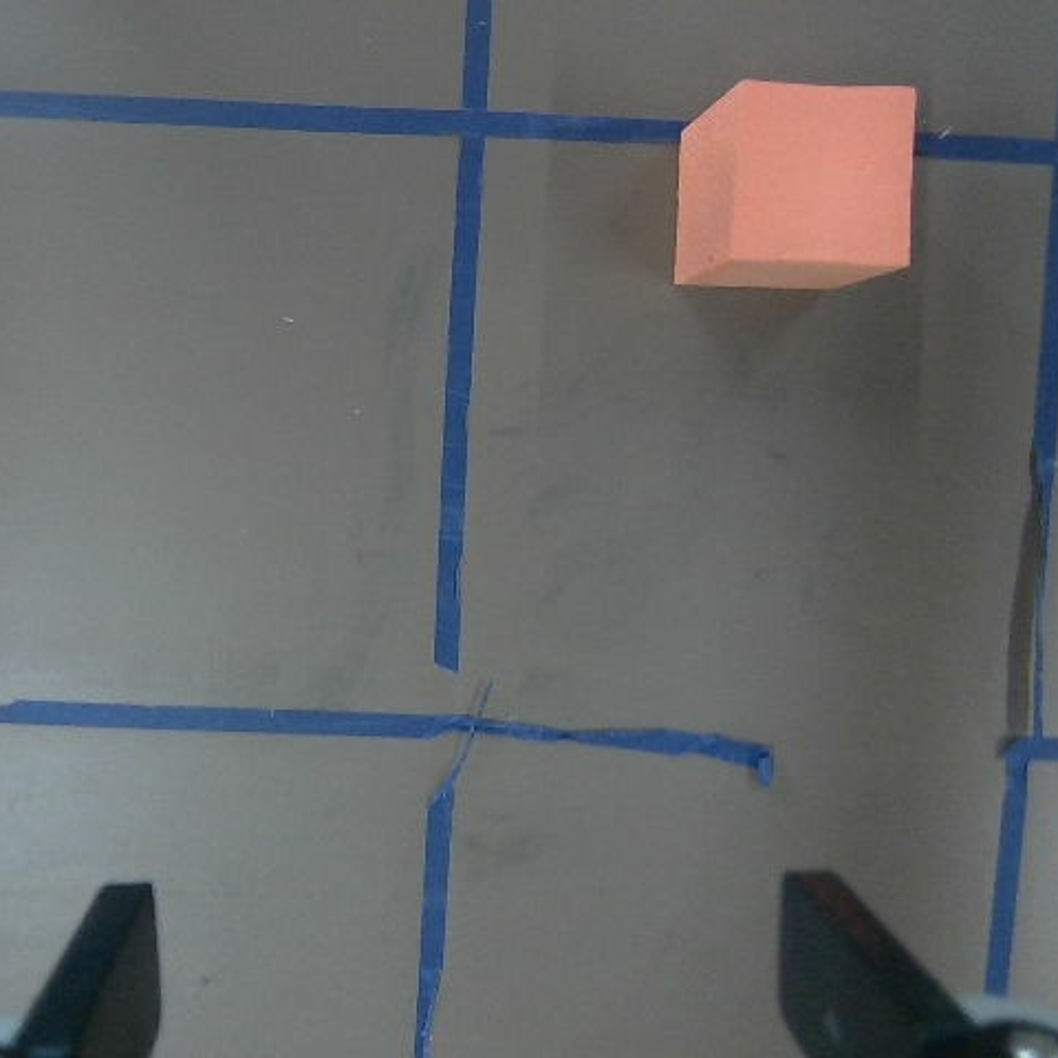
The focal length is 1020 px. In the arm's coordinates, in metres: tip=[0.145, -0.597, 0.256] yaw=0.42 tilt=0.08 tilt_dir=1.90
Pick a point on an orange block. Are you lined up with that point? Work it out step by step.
Orange block: pixel (794, 170)
Spot straight below the gripper: (414, 666)
Error right in the image ≈ 0.128 m
Error up in the image ≈ 0.175 m
Image right, in the arm's axes = (cos(yaw), sin(yaw)) = (cos(0.42), sin(0.42)) = (0.913, 0.408)
Image up, in the arm's axes = (-sin(yaw), cos(yaw)) = (-0.408, 0.913)
Move = error right × image right + error up × image up = 0.128 × (0.913, 0.408) + 0.175 × (-0.408, 0.913) = (0.045, 0.212) m
Target = tip + move = (0.145, -0.597) + (0.045, 0.212) = (0.190, -0.385) m
Distance to move = √(0.045² + 0.212²) = 0.217 m
Lined up (within 0.02 m)? 0.217 ≥ 0.02, so no
